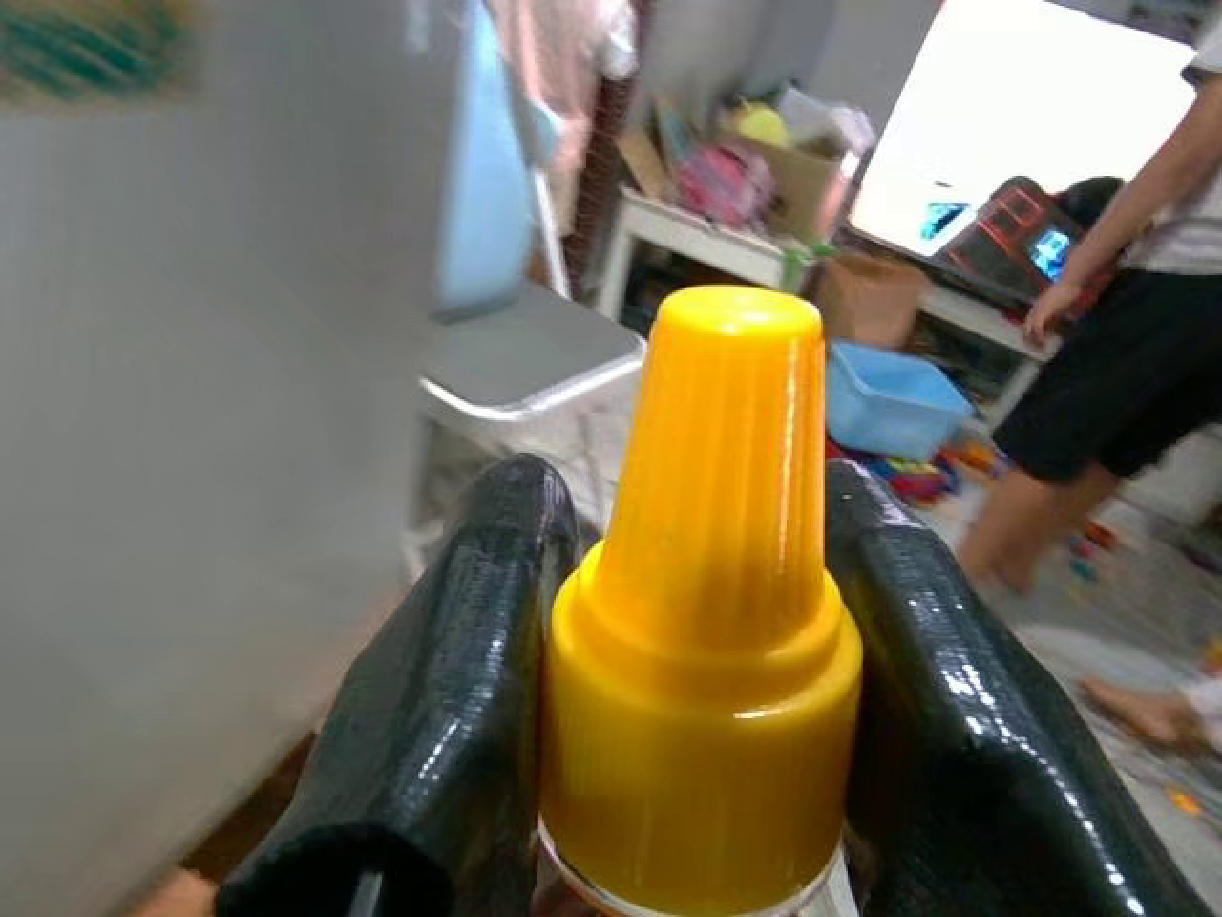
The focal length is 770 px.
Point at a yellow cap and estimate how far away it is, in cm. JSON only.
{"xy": [718, 556], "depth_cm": 6.1}
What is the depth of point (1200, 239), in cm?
100.6
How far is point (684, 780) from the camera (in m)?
0.064
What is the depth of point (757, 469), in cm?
6.0
